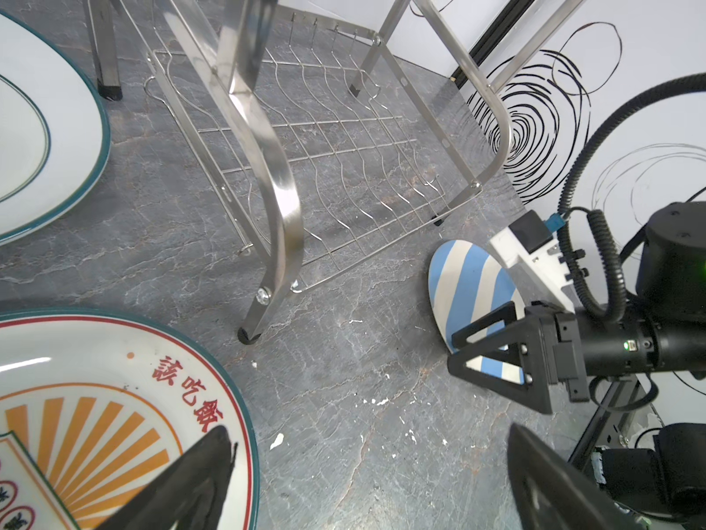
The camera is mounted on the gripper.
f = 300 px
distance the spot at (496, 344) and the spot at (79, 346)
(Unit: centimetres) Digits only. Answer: 27.6
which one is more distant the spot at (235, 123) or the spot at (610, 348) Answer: spot at (610, 348)
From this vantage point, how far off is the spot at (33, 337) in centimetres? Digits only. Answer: 17.0
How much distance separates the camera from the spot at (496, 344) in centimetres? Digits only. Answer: 23.0
